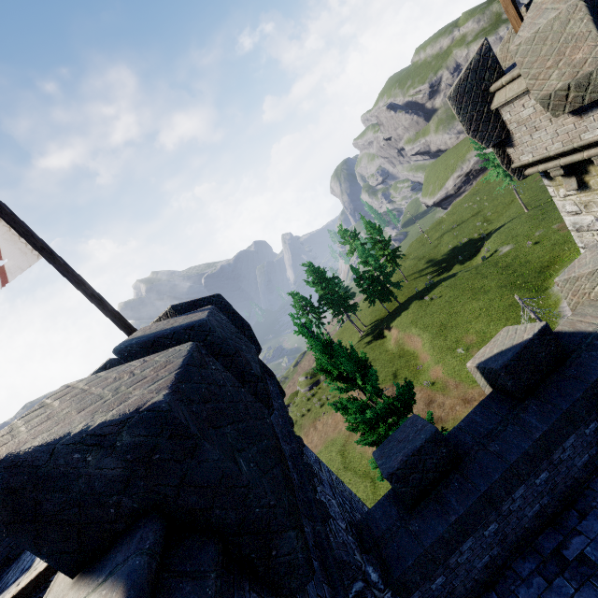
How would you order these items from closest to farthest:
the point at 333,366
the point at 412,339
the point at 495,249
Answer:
the point at 333,366, the point at 412,339, the point at 495,249

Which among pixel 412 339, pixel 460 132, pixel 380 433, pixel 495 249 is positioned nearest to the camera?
pixel 380 433

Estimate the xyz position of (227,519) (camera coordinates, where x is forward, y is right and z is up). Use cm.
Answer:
(202, -48, -149)

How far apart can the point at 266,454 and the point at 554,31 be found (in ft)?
27.5

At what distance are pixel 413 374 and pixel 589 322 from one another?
25.4m

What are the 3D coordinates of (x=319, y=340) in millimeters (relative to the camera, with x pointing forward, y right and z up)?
(11766, 791, -1636)

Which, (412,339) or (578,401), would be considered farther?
(412,339)

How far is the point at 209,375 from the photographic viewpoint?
2.71 meters

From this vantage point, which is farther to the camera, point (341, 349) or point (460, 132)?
point (460, 132)

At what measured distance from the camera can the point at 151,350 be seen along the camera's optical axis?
4168 mm

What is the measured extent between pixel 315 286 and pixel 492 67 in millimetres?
35778

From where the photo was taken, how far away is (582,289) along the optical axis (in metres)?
6.72

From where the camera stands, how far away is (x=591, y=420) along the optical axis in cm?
553

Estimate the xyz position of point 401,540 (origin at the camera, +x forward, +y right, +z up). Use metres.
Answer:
(5.46, 1.87, -4.41)

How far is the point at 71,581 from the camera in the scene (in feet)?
6.09

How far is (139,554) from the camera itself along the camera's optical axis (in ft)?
5.32

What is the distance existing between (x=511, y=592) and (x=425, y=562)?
1.70 metres

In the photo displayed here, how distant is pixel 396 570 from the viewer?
515cm

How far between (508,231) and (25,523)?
4547cm

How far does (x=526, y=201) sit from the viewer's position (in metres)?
42.4

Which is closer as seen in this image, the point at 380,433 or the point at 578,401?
the point at 578,401

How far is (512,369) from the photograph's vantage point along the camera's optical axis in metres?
5.79

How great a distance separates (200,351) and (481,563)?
21.5ft
